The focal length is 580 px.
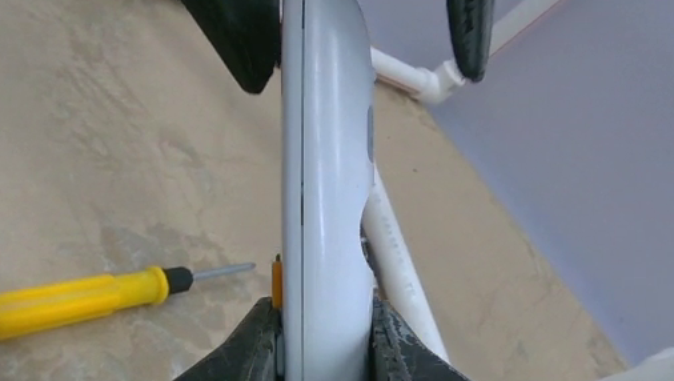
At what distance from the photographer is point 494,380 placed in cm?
45.9

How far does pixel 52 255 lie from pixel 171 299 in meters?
0.062

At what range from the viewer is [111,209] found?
0.302 metres

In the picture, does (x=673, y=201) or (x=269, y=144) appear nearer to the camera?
(x=269, y=144)

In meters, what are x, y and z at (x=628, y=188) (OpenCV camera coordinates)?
(0.316, -0.002, 0.625)

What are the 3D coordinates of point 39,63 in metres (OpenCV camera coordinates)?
(-0.166, -0.071, 0.322)

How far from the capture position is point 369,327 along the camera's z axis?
0.114 meters

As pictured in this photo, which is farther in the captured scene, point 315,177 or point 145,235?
point 145,235

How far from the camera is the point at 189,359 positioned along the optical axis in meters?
0.285

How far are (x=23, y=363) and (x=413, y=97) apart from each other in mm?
498

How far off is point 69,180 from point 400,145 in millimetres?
339

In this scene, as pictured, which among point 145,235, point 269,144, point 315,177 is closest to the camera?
point 315,177

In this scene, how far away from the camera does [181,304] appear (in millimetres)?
300

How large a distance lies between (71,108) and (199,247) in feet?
0.340

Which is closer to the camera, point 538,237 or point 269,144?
point 269,144

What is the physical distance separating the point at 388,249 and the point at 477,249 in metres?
0.177

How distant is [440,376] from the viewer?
8.7 cm

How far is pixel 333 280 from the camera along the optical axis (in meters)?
0.111

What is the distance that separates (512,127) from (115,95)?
1.486 ft

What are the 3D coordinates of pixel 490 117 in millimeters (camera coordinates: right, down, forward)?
(175, -82, 663)

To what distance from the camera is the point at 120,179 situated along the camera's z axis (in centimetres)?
31.7

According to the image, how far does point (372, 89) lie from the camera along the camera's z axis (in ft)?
0.406

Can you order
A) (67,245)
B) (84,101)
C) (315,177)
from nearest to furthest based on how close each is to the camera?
(315,177)
(67,245)
(84,101)
